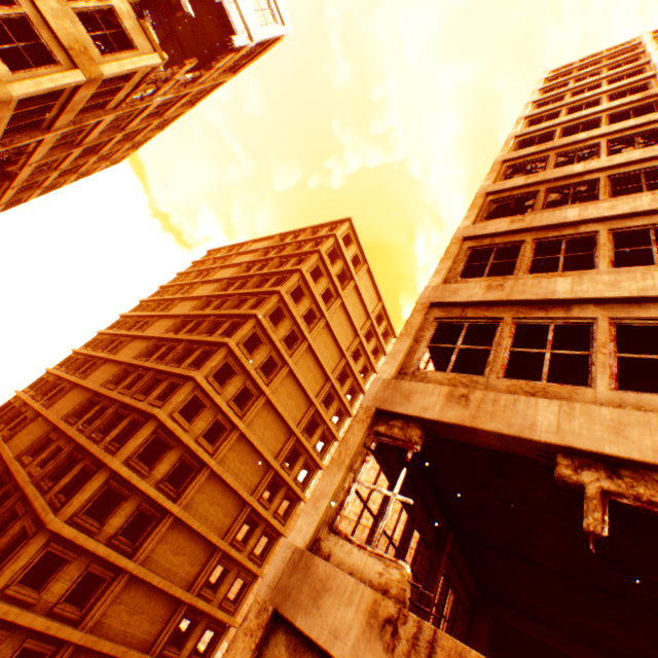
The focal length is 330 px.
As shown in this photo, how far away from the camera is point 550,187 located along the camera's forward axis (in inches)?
378

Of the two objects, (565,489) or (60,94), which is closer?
(565,489)

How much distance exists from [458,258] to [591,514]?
639cm

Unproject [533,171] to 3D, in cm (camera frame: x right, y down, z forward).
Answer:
(782, -604, 1260)

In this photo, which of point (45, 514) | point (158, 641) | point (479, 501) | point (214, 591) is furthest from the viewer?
point (214, 591)

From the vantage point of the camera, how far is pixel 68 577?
1563 centimetres

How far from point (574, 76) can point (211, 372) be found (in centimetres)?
2753

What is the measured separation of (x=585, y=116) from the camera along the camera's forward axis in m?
12.9

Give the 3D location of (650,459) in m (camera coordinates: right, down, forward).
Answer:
(3.47, 1.40, 3.55)

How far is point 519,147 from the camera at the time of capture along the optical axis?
13.6m

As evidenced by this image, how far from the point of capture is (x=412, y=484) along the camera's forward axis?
693 cm

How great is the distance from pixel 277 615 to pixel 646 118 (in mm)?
15893

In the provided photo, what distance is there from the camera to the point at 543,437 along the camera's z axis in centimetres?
417

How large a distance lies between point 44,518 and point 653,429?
21556 millimetres

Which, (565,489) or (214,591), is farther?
(214,591)

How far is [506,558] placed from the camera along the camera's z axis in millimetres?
7871

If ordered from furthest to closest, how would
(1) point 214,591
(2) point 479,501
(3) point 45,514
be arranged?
(1) point 214,591, (3) point 45,514, (2) point 479,501

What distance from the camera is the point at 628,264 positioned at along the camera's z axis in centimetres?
788

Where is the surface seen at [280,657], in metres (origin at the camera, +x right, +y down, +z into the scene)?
(-0.54, 3.61, 3.62)

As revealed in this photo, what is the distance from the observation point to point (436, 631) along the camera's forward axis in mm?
3180

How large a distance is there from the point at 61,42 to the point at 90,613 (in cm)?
2403

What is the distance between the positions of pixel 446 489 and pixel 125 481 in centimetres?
1757

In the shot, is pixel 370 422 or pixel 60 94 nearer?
pixel 370 422
